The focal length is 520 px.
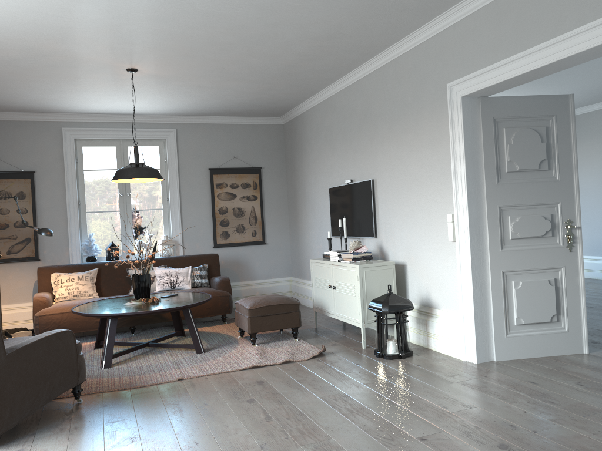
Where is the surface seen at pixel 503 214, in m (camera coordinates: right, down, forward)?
(1.59, -0.06, 4.09)

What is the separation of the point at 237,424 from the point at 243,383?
81 cm

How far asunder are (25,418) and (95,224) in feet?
13.4

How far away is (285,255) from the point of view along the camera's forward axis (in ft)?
25.6

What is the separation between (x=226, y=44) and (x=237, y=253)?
3638 mm

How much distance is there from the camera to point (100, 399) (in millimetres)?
3695

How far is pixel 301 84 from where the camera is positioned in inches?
235

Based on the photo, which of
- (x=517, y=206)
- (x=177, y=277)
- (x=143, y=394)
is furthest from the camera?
(x=177, y=277)

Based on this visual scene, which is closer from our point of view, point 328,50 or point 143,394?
point 143,394

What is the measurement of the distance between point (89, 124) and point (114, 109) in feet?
1.61

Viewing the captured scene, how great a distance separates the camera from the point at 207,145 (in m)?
7.41

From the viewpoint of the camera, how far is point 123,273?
637 centimetres

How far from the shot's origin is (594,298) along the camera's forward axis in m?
6.53

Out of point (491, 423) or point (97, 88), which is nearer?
point (491, 423)

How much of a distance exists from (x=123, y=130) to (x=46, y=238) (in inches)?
67.6

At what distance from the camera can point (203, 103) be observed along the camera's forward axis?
21.6 feet

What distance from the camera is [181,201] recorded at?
286 inches

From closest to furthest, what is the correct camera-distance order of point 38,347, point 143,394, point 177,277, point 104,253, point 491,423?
point 491,423 < point 38,347 < point 143,394 < point 177,277 < point 104,253

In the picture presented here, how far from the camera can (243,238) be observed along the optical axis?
754 centimetres

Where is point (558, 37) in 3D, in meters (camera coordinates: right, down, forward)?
(1.55, -1.11, 3.14)

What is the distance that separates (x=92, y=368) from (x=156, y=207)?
3.07 metres

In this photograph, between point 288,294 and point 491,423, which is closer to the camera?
point 491,423

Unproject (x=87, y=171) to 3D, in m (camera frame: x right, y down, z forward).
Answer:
(-2.81, -0.66, 6.88)
